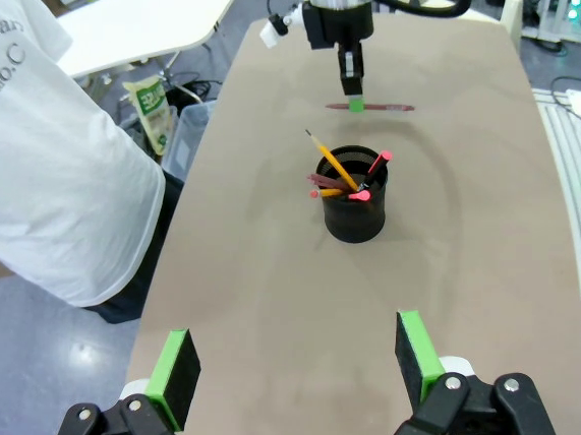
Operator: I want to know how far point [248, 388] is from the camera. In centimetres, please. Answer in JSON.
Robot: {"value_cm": 41.2}
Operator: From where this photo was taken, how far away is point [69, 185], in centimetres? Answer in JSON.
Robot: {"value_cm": 49.2}
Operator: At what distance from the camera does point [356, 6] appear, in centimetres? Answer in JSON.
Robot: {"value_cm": 41.9}
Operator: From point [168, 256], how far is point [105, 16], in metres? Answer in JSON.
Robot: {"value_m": 1.118}
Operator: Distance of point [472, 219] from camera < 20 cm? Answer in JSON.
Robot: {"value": false}
